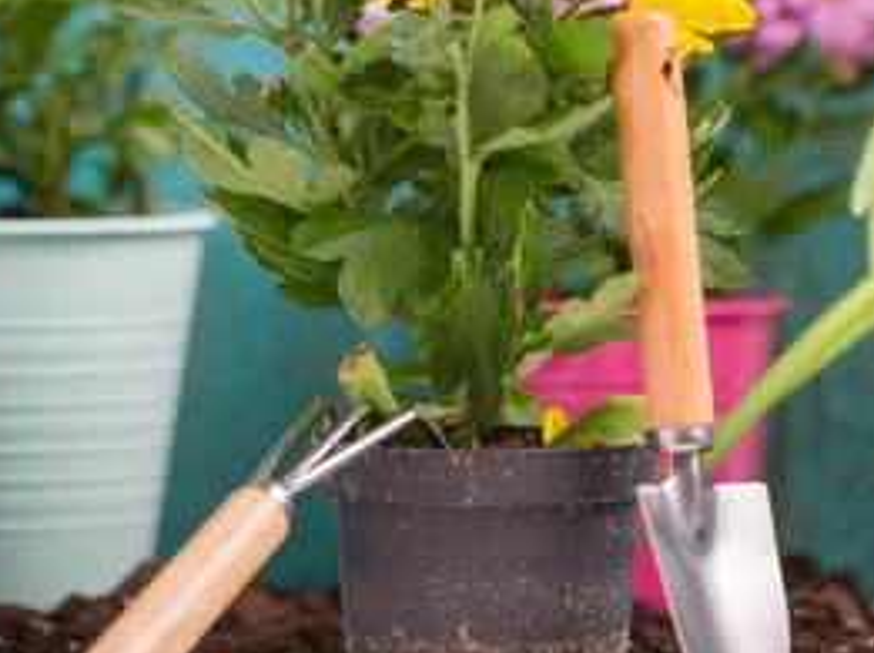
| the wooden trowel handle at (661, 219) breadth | 0.02 m. |
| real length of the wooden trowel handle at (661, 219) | 0.13 m. |
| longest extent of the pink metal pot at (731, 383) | 0.14 m. |
